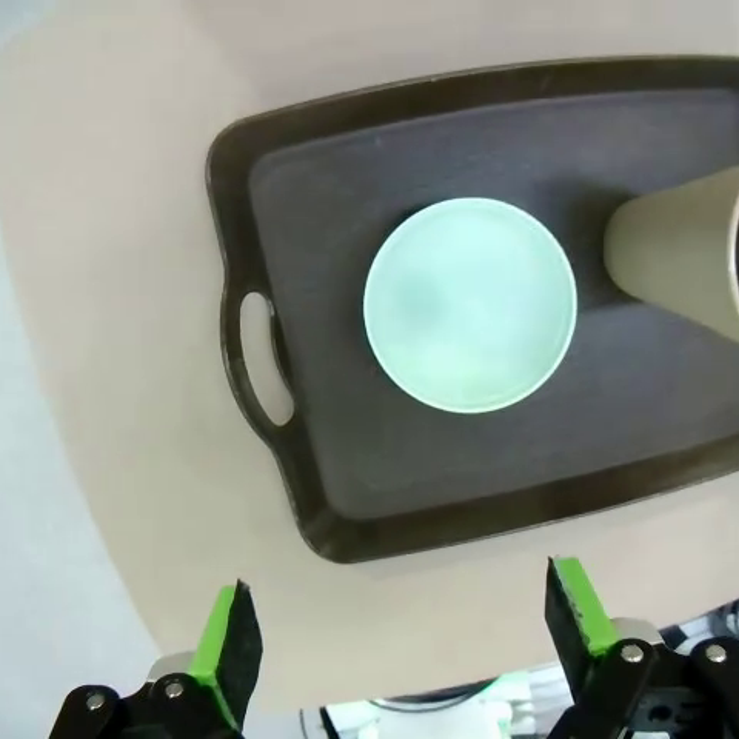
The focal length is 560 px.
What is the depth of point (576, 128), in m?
0.312
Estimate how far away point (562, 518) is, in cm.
34.8
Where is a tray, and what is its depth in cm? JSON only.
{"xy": [653, 407], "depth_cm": 35.5}
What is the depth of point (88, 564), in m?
0.453
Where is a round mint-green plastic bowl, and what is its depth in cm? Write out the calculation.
Pixel: (471, 288)
Edge pixels: (470, 199), (470, 413)
Size in the image = 413 − 199 = 214 px
Actual size ≈ 11.3 cm
Depth = focal length × actual size / size in the image = 560 × 11.3 / 214 = 29.6 cm
